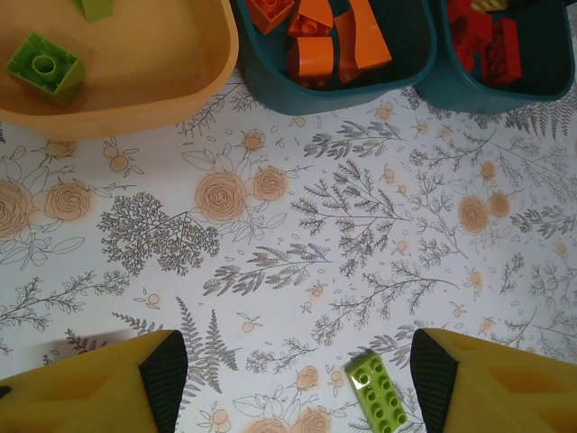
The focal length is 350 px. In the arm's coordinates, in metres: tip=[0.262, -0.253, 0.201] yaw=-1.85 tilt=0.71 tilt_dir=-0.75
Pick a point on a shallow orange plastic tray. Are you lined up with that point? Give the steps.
Shallow orange plastic tray: at (157, 59)
Spot straight below the gripper: (207, 302)
Gap right in the image ≈ -0.045 m
Gap up in the image ≈ 0.186 m
Image right, in the arm's axes = (cos(yaw), sin(yaw)) = (cos(-1.85), sin(-1.85)) = (-0.276, -0.961)
Image up, in the arm's axes = (-sin(yaw), cos(yaw)) = (0.961, -0.276)
Move = gap right × image right + gap up × image up = -0.045 × (-0.276, -0.961) + 0.186 × (0.961, -0.276) = (0.191, -0.008) m
Goal = tip + move = (0.262, -0.253) + (0.191, -0.008) = (0.453, -0.261) m
Distance to move = √(0.191² + (-0.008)²) = 0.191 m
Lined up (within 0.02 m)? 0.191 ≥ 0.02, so no
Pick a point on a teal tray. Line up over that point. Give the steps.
Teal tray: at (406, 20)
Spot straight below the gripper: (207, 302)
Gap right in the image ≈ 0.158 m
Gap up in the image ≈ 0.241 m
Image right, in the arm's axes = (cos(yaw), sin(yaw)) = (cos(-1.85), sin(-1.85)) = (-0.276, -0.961)
Image up, in the arm's axes = (-sin(yaw), cos(yaw)) = (0.961, -0.276)
Move = gap right × image right + gap up × image up = 0.158 × (-0.276, -0.961) + 0.241 × (0.961, -0.276) = (0.188, -0.218) m
Goal = tip + move = (0.262, -0.253) + (0.188, -0.218) = (0.450, -0.471) m
Distance to move = √(0.188² + (-0.218)²) = 0.288 m
Lined up before moving (within 0.02 m)? 0.288 ≥ 0.02, so no
